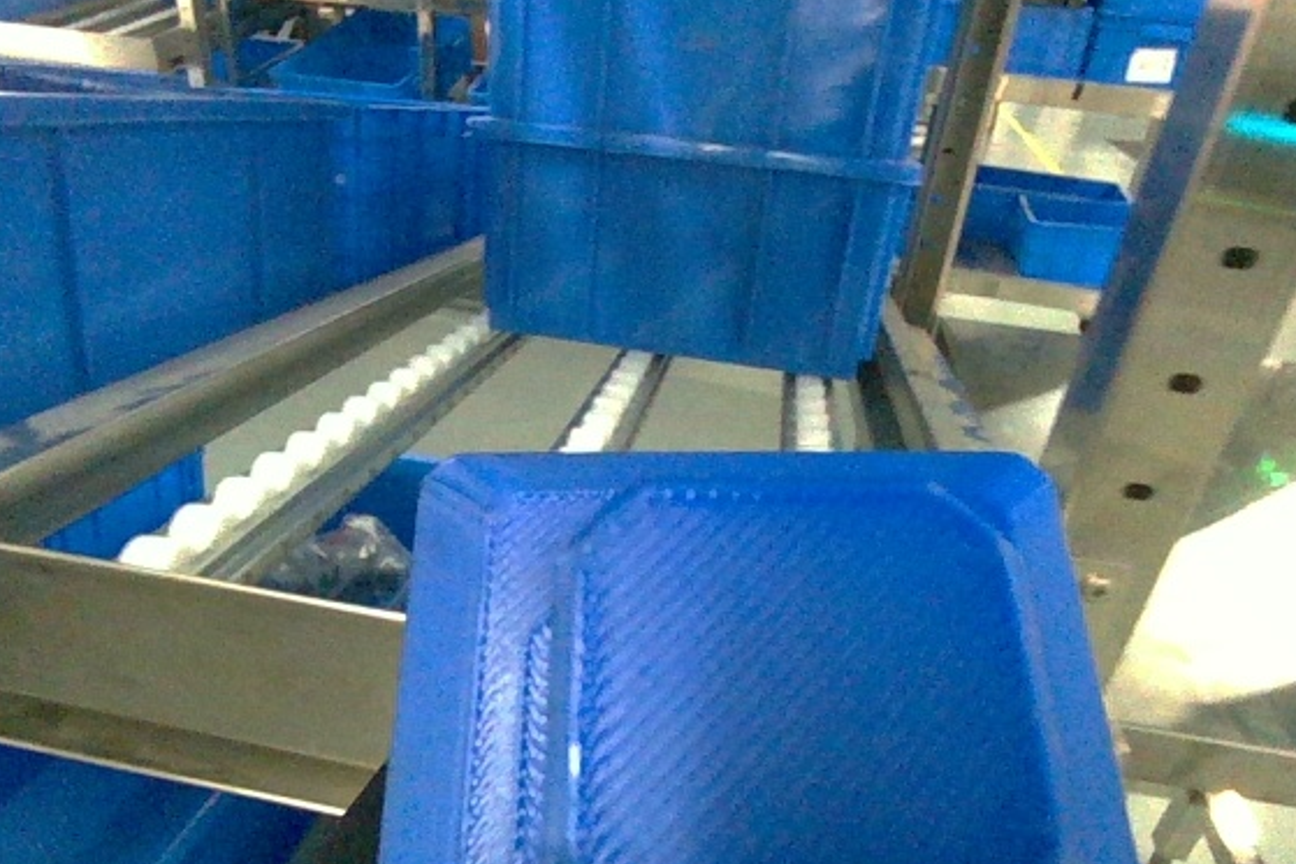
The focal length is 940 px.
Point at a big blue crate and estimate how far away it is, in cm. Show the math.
Pixel: (858, 844)
Opposite edges: (392, 750), (1111, 750)
Size in the image = 1111 - 392 = 719 px
Physical size ≈ 5.1 cm
Distance = focal length × physical size / size in the image = 940 × 5.1 / 719 = 6.7 cm
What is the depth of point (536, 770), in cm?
6.6
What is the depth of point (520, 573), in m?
0.069
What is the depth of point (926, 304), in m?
1.005
